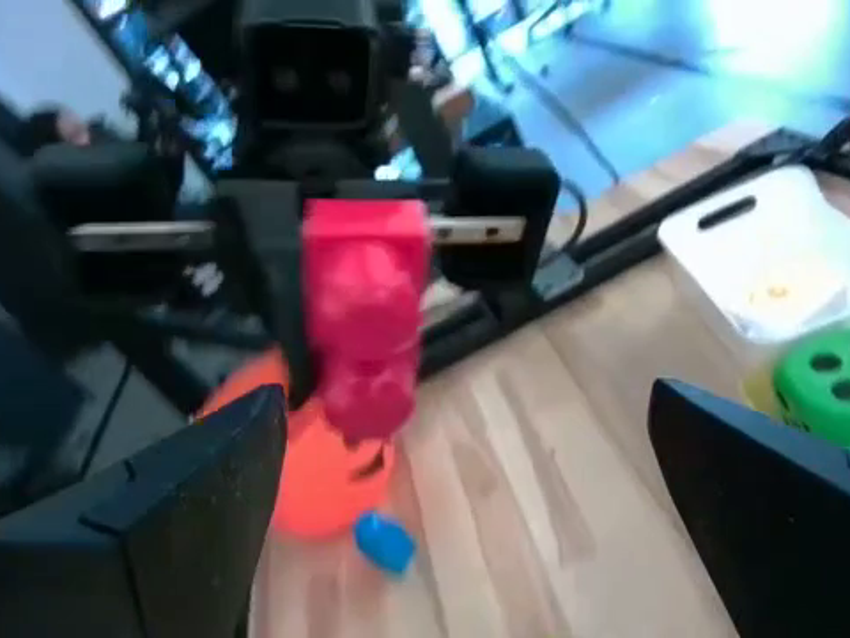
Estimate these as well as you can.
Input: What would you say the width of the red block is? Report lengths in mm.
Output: 30 millimeters
